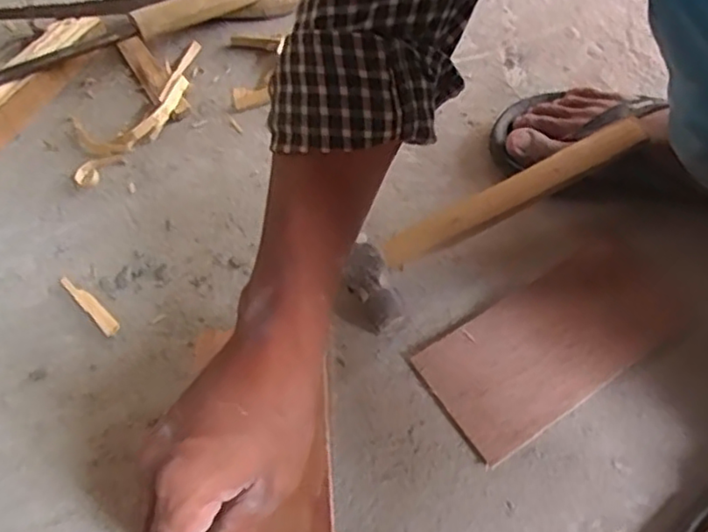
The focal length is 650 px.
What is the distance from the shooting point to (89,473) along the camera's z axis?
44.0cm

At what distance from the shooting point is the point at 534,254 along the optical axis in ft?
1.683

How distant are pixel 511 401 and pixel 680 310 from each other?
0.155 metres

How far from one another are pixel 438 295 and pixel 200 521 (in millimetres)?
253

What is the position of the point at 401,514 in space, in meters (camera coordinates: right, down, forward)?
(0.030, 0.158, 0.415)

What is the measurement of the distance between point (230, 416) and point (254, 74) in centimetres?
41.8

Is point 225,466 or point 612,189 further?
point 612,189

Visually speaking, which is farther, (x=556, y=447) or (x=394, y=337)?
(x=394, y=337)

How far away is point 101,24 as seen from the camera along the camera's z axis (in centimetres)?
65.0

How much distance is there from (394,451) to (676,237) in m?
0.286

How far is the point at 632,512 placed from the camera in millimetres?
409

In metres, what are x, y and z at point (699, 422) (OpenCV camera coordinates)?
(0.236, 0.107, 0.433)

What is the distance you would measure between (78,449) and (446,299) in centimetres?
27.8

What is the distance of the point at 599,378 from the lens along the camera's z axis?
45.1 cm

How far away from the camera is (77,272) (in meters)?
0.523

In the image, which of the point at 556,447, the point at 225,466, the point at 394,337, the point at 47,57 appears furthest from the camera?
the point at 47,57

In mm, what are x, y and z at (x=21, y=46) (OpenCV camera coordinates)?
(-324, -215, 645)

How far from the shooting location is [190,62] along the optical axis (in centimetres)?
64.8

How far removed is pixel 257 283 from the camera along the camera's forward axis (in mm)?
354

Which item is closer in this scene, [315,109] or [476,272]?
[315,109]

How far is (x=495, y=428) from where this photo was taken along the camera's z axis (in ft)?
1.433

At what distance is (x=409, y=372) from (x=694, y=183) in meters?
0.292

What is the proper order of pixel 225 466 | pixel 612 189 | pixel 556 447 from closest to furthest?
pixel 225 466, pixel 556 447, pixel 612 189
